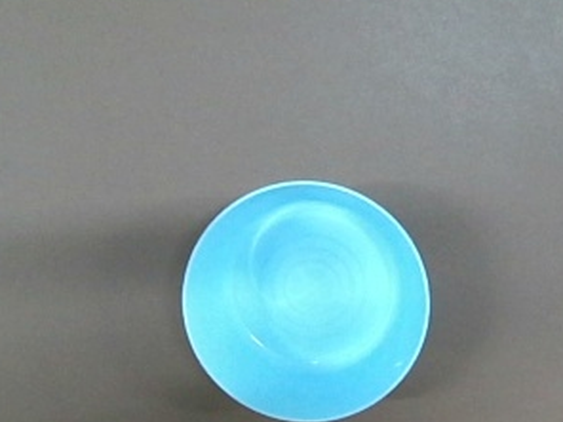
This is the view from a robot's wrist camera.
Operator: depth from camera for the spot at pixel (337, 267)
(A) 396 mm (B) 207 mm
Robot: A
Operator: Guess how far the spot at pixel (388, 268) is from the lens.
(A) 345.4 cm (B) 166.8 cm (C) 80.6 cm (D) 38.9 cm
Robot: D
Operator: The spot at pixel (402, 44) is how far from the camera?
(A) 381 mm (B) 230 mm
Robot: A
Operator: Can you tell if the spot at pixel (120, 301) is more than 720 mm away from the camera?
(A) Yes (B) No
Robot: B
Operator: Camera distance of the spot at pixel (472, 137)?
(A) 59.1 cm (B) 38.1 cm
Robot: B
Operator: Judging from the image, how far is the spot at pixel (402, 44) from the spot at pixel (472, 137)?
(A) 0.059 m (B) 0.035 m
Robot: A
